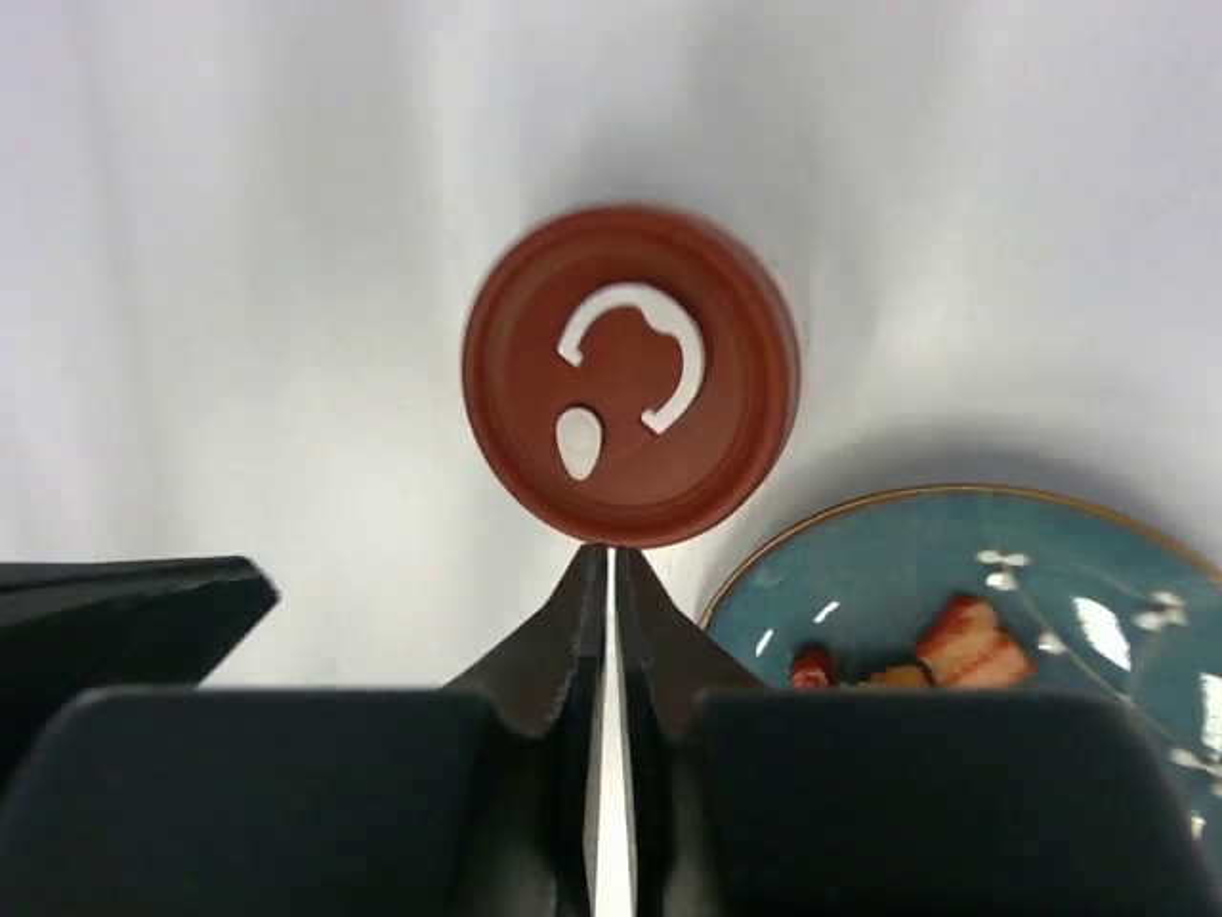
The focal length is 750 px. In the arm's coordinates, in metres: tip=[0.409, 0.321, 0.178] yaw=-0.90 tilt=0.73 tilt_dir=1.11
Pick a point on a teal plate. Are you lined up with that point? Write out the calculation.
Teal plate: pixel (1114, 610)
Spot straight below the gripper: (720, 463)
Offset right in the picture ≈ 0.126 m
Offset up in the picture ≈ -0.054 m
Picture right, in the arm's axes = (cos(yaw), sin(yaw)) = (cos(-0.90), sin(-0.90)) = (0.622, -0.783)
Picture up, in the arm's axes = (-sin(yaw), cos(yaw)) = (0.783, 0.622)
Move = offset right × picture right + offset up × picture up = 0.126 × (0.622, -0.783) + (-0.054) × (0.783, 0.622) = (0.036, -0.132) m
Target = tip + move = (0.409, 0.321) + (0.036, -0.132) = (0.445, 0.189) m
Distance to move = √(0.036² + (-0.132)²) = 0.137 m
Lined up (within 0.02 m)? 0.137 ≥ 0.02, so no
